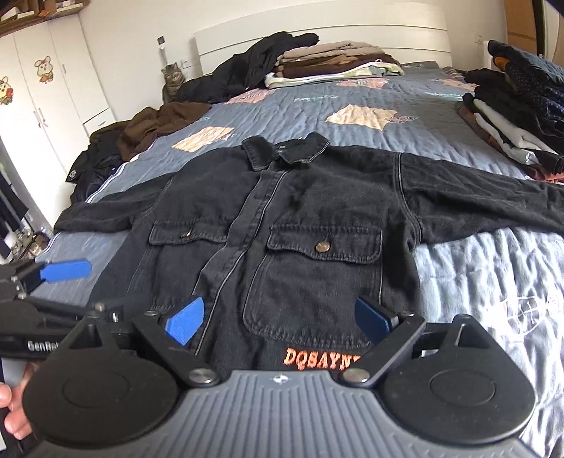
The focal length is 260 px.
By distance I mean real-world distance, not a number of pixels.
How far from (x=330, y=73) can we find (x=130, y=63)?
170.6cm

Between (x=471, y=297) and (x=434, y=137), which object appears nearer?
(x=471, y=297)

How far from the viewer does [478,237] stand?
28.6 cm

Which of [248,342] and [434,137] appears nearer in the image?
[248,342]

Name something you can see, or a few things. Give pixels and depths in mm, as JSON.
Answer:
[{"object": "blue quilted bedspread", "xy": [317, 105], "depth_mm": 838}, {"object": "black denim jacket", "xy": [300, 218], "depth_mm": 375}, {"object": "tabby cat", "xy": [172, 79], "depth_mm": 1319}]

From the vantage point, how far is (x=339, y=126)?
652mm

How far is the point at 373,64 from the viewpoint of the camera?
107.3 centimetres

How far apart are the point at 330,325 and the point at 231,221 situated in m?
0.235

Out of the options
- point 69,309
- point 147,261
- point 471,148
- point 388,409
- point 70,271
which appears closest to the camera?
point 388,409

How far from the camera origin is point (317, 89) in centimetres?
103.0

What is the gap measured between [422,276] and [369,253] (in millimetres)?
74

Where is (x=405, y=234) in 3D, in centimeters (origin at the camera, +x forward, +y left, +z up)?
(29.9, -15.7, 0.3)

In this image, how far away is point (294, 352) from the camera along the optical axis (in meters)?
0.236

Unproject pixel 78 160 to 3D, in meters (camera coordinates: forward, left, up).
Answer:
(1.073, 1.084, 0.417)

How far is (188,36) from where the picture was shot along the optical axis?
1.421 m

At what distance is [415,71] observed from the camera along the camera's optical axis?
3.654 ft

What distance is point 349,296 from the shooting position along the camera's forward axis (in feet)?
0.910
